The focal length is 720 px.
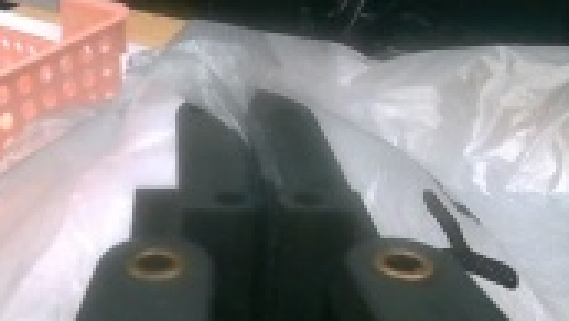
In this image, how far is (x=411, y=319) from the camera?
0.220ft

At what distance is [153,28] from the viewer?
24.72 inches

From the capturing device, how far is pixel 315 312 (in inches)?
3.29

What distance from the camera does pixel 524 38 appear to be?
1900 mm

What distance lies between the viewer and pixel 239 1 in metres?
1.571

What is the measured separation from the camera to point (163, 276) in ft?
0.231

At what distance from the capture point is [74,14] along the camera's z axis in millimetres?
432

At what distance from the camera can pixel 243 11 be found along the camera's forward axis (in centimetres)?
159.3

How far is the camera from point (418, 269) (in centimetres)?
7.6
